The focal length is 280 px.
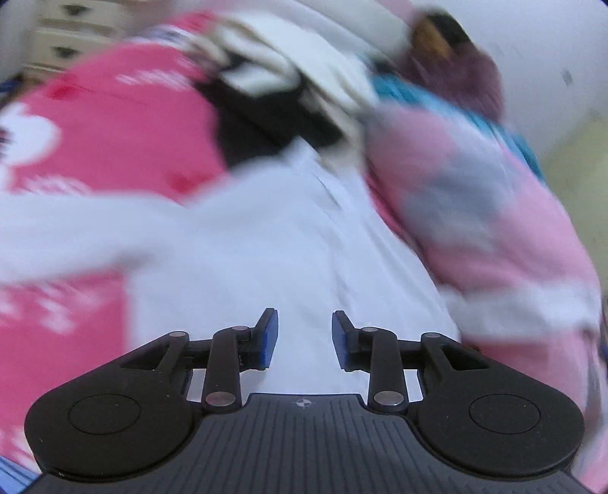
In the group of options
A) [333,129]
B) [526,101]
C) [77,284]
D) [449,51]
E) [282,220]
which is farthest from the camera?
[526,101]

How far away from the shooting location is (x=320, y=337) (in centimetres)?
28.5

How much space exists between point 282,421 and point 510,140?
0.80 meters

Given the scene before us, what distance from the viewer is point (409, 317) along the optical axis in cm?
37.5

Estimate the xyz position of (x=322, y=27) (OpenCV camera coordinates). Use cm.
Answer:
(6.3, -91.1, 90.4)

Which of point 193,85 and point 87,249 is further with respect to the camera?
point 193,85

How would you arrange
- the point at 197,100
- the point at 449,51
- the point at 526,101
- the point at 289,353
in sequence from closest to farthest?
1. the point at 289,353
2. the point at 197,100
3. the point at 449,51
4. the point at 526,101

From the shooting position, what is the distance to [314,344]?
27.6 cm

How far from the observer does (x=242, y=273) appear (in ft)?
0.90

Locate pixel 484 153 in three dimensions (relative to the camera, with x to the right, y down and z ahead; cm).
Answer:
(31.6, -17.1, 41.5)

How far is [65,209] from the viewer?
184 millimetres

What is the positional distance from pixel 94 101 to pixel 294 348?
0.43 metres

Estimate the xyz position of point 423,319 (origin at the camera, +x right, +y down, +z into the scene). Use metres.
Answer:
(0.173, 0.102, 0.387)

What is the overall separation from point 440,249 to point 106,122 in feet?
1.90

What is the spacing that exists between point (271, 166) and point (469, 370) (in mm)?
359

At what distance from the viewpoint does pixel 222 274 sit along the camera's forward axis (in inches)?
10.26

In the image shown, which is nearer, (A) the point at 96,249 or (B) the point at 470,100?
(A) the point at 96,249

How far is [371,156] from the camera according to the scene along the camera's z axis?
0.58 meters

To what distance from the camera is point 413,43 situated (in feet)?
2.51

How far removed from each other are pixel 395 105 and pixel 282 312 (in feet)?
1.62

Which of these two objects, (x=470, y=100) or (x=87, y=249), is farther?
(x=470, y=100)

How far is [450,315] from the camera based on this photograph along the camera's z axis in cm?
42.9

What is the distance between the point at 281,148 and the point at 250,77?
0.16 metres
